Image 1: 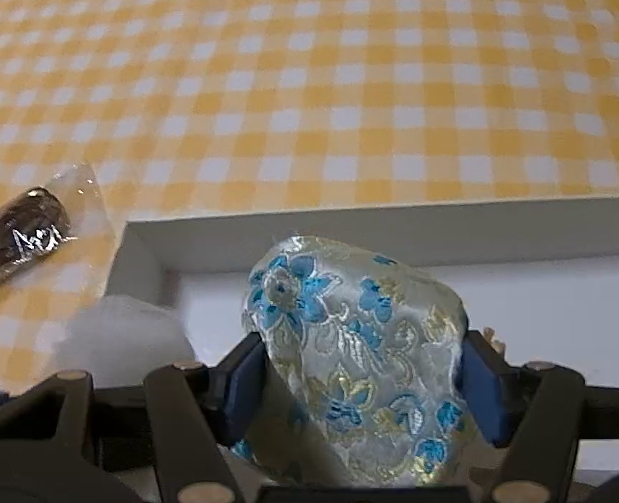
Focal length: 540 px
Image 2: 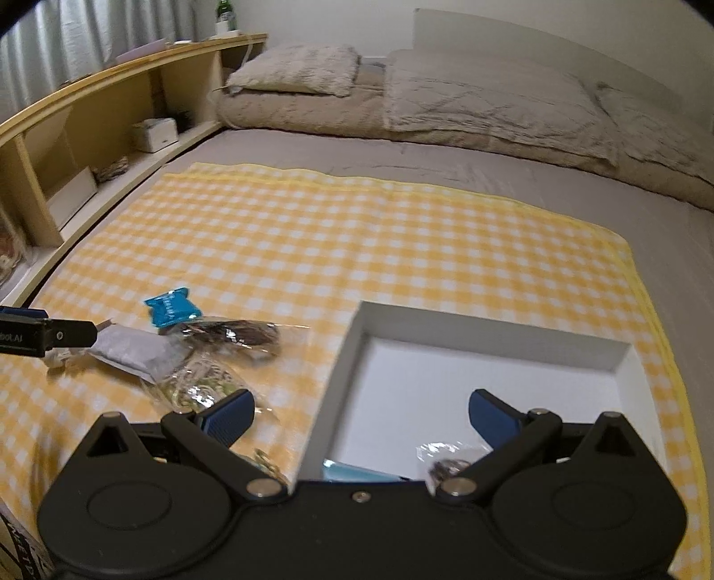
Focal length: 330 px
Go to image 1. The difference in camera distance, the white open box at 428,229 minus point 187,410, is 0.159 m.
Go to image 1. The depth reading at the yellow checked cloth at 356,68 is 0.346 m.
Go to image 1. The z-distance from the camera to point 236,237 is 0.255 m.
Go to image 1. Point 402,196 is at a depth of 0.292 m.
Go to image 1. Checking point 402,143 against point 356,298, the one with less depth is point 356,298.
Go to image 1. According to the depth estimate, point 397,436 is 0.124 m from the camera.
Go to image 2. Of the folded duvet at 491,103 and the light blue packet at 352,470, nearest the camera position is the light blue packet.
